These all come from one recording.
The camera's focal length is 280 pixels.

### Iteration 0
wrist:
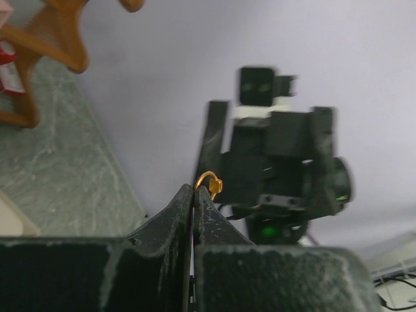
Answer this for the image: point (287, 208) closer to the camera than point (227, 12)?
Yes.
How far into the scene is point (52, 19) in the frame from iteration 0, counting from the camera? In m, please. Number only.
0.490

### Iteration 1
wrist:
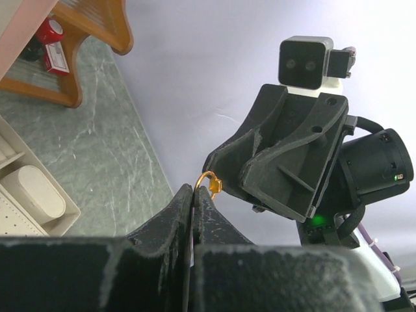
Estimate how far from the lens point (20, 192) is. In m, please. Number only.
0.308
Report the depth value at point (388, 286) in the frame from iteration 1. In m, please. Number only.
0.406
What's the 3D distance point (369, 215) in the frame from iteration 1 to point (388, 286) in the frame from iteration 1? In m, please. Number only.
0.348
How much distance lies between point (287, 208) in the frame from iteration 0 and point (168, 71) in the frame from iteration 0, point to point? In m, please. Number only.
0.582
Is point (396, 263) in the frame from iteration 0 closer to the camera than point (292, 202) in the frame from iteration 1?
No.
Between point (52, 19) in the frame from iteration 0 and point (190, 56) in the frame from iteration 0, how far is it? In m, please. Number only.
0.318
